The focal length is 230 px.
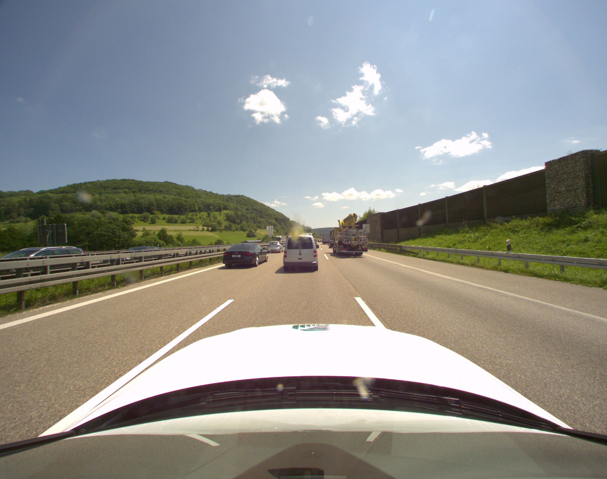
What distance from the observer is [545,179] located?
581 inches

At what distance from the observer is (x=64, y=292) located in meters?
6.74

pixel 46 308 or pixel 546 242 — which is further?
pixel 546 242

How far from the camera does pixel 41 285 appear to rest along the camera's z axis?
5875mm

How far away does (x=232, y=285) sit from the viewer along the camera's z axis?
775 centimetres

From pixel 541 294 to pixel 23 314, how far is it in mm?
12269

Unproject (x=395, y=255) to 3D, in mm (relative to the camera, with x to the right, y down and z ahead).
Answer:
(7699, 1536, 20002)

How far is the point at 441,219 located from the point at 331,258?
15.3m

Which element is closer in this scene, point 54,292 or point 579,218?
point 54,292

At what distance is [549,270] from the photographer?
8497 millimetres

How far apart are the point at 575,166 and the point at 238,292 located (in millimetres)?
19097

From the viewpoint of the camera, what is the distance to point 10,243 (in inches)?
3051

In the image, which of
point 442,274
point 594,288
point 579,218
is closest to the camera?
point 594,288

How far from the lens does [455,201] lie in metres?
23.3

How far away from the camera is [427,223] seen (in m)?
28.1

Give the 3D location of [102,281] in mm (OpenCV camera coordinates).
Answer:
(-7414, 1545, 8194)

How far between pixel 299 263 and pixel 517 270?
9.10m

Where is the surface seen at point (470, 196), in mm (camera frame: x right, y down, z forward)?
(15208, -3817, 21206)

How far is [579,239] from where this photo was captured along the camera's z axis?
10.7 m

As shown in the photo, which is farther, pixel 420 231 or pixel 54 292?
pixel 420 231

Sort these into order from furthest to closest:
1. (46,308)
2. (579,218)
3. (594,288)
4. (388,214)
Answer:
(388,214) → (579,218) → (594,288) → (46,308)

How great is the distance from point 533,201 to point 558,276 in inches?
432

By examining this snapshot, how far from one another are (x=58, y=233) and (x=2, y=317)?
27.3 meters
